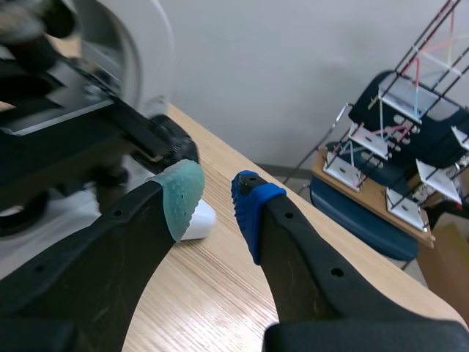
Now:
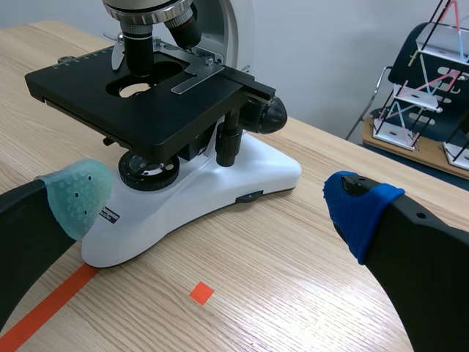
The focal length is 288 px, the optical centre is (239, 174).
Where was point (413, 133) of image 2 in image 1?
[361, 174]
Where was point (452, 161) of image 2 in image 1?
[390, 209]
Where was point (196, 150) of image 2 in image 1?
[78, 184]
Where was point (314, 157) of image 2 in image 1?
hidden
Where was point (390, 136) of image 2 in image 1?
[339, 172]
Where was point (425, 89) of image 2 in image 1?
[379, 134]
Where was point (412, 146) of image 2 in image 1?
[358, 187]
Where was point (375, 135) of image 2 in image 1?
[325, 169]
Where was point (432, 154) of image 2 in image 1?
[374, 198]
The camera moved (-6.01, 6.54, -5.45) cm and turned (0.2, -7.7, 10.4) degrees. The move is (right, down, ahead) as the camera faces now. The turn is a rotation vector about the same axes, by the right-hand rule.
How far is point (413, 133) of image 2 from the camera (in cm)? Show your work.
Same point in image 1: (361, 174)
Lens distortion: small
Corrected for the turn = (361, 174) rotated by (-0.2, 7.7, -10.4) degrees = (407, 148)
Shift in y = 148 - 133 = 15 px
Pixels from centre = 148 - 174 = -26 px
Depth = (focal length * move down - pixels from centre * move ahead) / shift = (288 * 6.54 - (-26) * (-5.45)) / 15 = (1883.52 - 141.7) / 15 = 1741.82 / 15 = 116.1 cm
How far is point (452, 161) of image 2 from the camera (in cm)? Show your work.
Same point in image 1: (390, 209)
Lens distortion: small
Corrected for the turn = (390, 209) rotated by (-0.2, 7.7, -10.4) degrees = (448, 179)
Shift in y = 179 - 161 = 18 px
Pixels from centre = 179 - 174 = 5 px
Depth = (focal length * move down - pixels from centre * move ahead) / shift = (288 * 6.54 - 5 * (-5.45)) / 18 = (1883.52 - (-27.25)) / 18 = 1910.77 / 18 = 106.2 cm
